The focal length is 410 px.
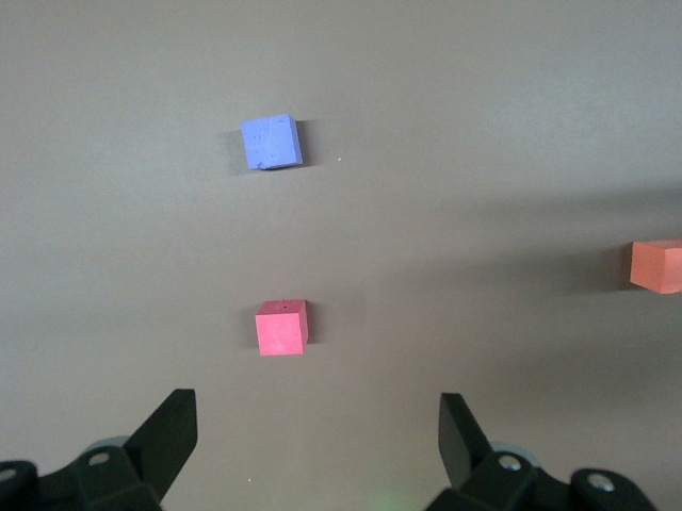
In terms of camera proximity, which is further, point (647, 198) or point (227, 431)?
point (227, 431)

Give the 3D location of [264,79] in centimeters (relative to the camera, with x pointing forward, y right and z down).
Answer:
(54.5, -10.5, -24.0)

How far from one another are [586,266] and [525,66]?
287 mm

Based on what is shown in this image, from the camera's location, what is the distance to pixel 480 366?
2.031 feet

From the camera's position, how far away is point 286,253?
23.33 inches

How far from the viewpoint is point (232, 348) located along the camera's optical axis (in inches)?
24.64

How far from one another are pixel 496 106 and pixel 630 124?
0.589 feet

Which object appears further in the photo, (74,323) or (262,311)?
(74,323)

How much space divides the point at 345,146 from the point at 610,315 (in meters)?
0.45

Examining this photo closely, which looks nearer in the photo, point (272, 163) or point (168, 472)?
point (168, 472)

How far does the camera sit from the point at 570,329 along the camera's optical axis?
1.977 ft

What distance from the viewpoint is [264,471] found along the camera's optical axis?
669 millimetres

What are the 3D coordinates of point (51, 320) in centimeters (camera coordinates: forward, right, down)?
(62.6, -44.7, 9.3)

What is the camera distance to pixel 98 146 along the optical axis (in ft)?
1.87

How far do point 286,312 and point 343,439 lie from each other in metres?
0.25

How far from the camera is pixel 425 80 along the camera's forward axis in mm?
539

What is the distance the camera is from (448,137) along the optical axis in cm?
55.3

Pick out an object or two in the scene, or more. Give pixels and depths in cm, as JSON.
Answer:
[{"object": "orange block", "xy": [658, 265], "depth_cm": 53.1}]
